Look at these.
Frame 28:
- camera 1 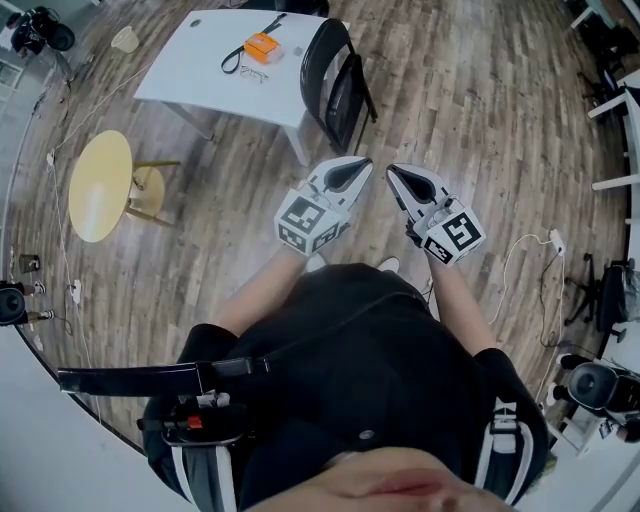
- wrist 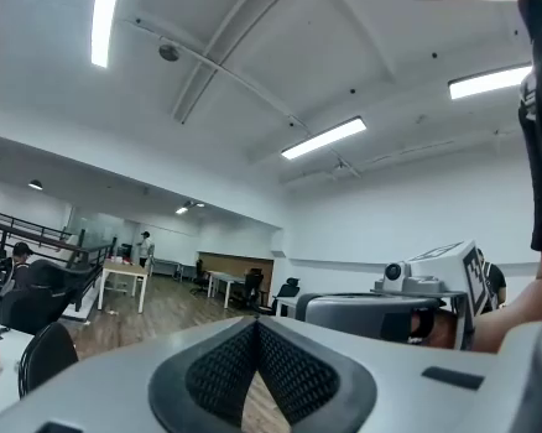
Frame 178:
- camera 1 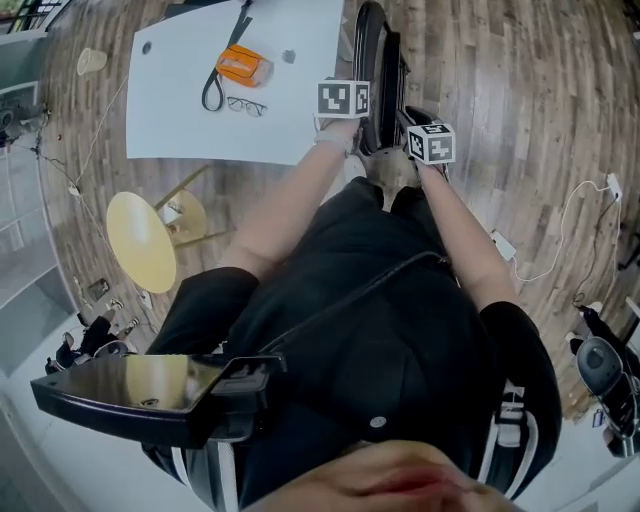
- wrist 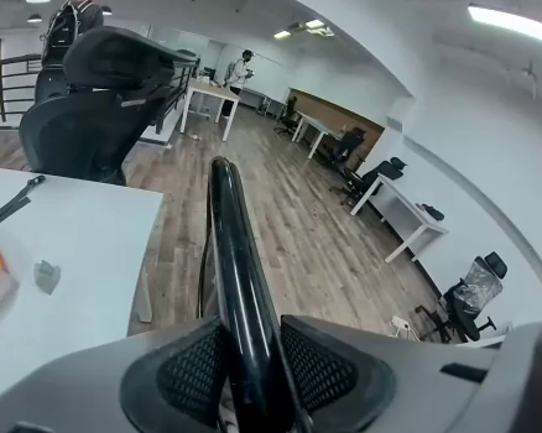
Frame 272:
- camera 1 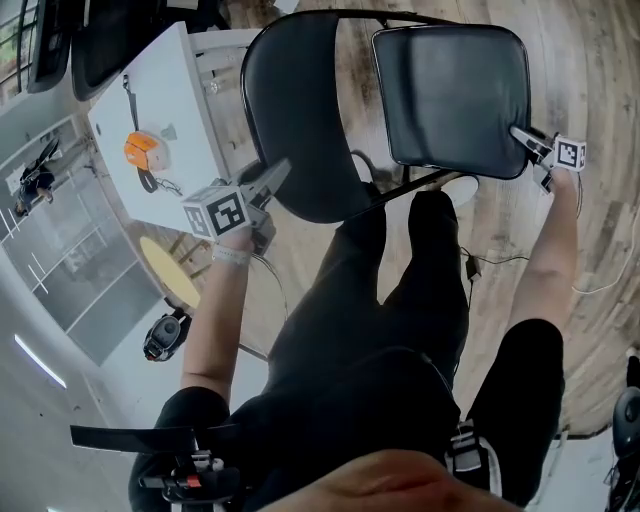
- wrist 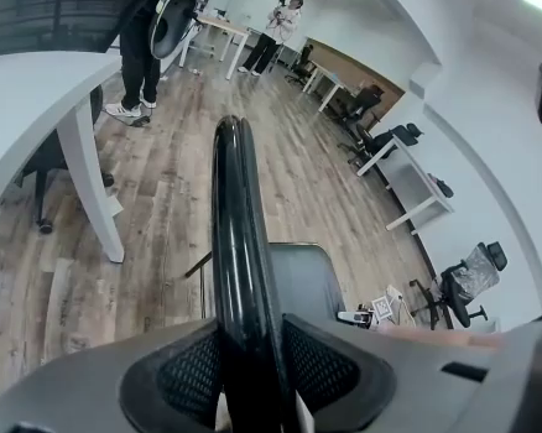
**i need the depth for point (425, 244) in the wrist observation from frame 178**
Maybe 2.56 m.

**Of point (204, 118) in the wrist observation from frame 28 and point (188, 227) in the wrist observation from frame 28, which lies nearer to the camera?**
Point (204, 118) in the wrist observation from frame 28 is nearer the lens.

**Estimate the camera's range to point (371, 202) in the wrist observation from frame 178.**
Looks like 3.58 m.

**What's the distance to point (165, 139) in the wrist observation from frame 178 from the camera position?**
Depth: 2.12 m.

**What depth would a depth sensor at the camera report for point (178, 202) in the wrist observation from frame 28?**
About 5.73 m from the camera.

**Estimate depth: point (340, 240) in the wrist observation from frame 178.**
Close to 2.14 m.

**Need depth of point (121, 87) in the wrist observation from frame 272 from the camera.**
Estimated at 1.27 m.

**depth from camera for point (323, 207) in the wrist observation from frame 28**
Approximately 3.87 m.

